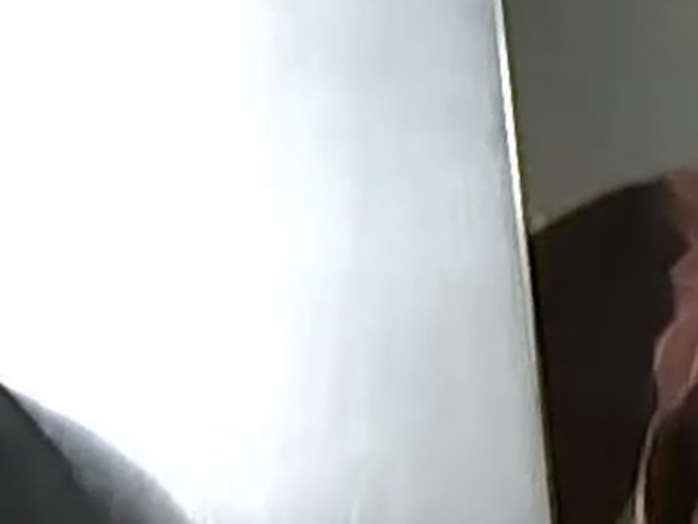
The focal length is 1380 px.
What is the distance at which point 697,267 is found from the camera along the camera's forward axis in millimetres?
463

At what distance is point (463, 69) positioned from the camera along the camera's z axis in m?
0.36

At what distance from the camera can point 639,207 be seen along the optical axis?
1.648 ft

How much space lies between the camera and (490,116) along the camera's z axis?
1.157 feet

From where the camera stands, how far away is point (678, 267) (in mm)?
467

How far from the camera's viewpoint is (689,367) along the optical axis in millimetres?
412

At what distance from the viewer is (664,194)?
1.639ft

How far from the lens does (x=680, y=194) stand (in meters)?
0.50
